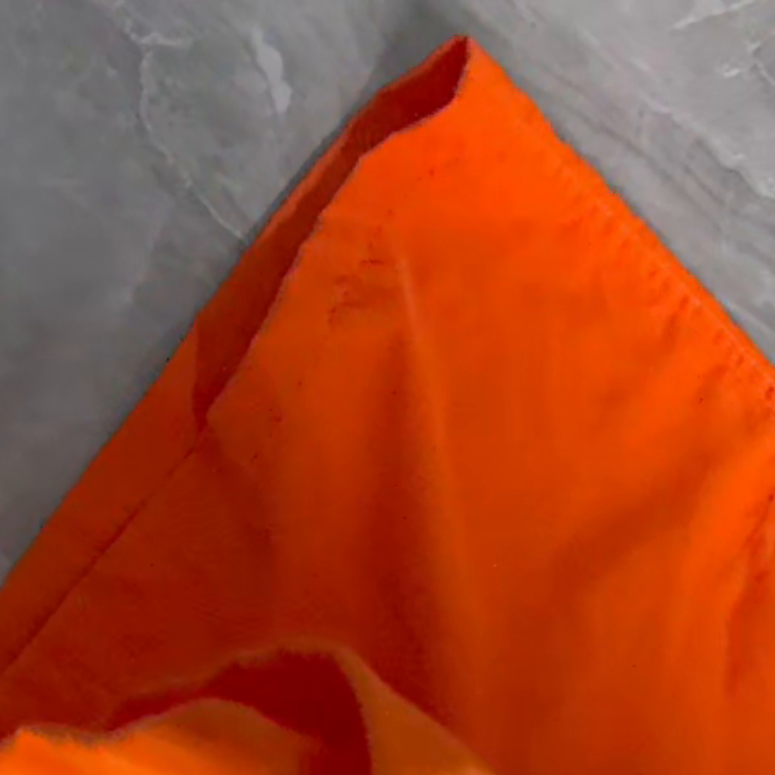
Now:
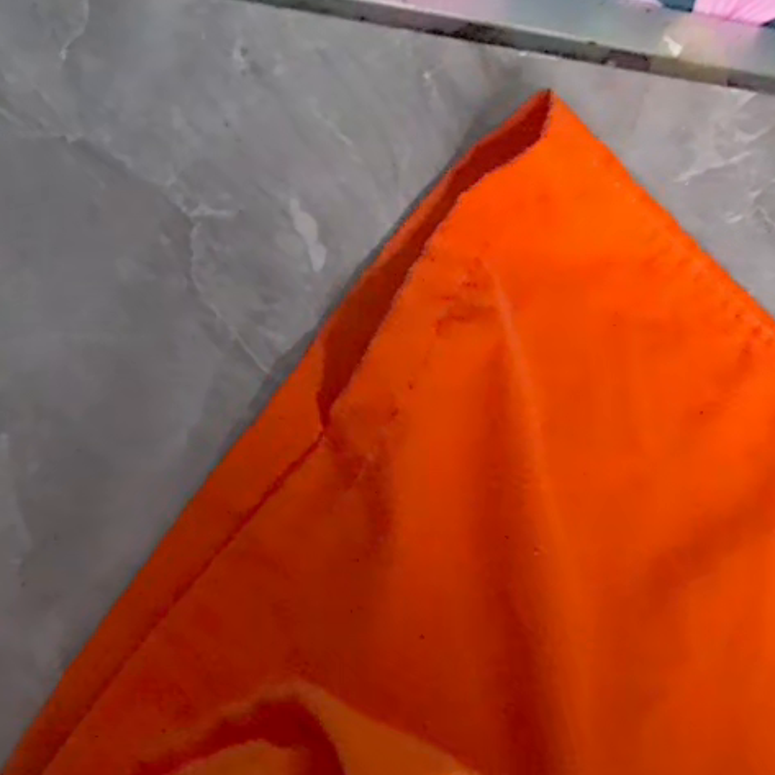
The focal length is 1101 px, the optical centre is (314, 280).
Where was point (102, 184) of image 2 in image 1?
[40, 2]
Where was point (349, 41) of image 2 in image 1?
out of view
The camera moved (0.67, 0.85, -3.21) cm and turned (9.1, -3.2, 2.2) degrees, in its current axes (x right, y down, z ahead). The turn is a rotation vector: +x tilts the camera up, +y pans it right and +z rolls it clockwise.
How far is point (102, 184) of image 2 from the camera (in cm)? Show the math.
In image 1: (40, 2)
Lens distortion: small, but non-square pixels can throw off triangulation
Depth by eye ~ 34.9 cm
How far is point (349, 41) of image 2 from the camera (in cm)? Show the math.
In image 1: out of view, so can't triangulate
Depth by eye ~ 38.6 cm
